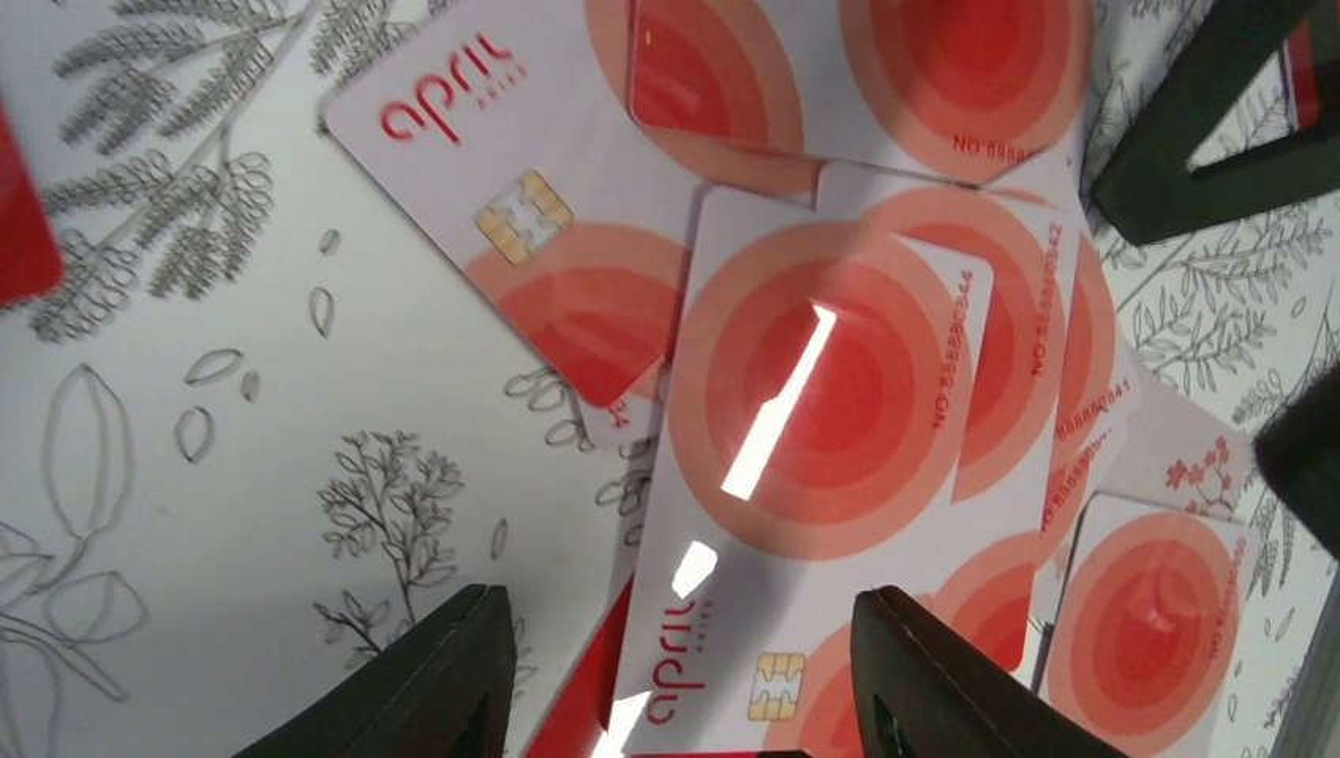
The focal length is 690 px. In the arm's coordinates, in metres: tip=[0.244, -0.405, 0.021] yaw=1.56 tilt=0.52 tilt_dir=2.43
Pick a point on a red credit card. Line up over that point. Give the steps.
Red credit card: at (30, 256)
Spot straight below the gripper: (664, 600)
Gap right in the picture ~ -0.076 m
Gap up in the picture ~ 0.050 m
Picture right, in the arm's axes = (cos(yaw), sin(yaw)) = (cos(1.56), sin(1.56)) = (0.011, 1.000)
Picture up, in the arm's axes = (-sin(yaw), cos(yaw)) = (-1.000, 0.011)
Move = gap right * picture right + gap up * picture up = -0.076 * (0.011, 1.000) + 0.050 * (-1.000, 0.011) = (-0.051, -0.075) m
New position = tip + move = (0.244, -0.405) + (-0.051, -0.075) = (0.193, -0.480) m
Length of the move = sqrt((-0.051)**2 + (-0.075)**2) = 0.091 m
Lined up already (within 0.02 m)? 0.091 >= 0.02, so no
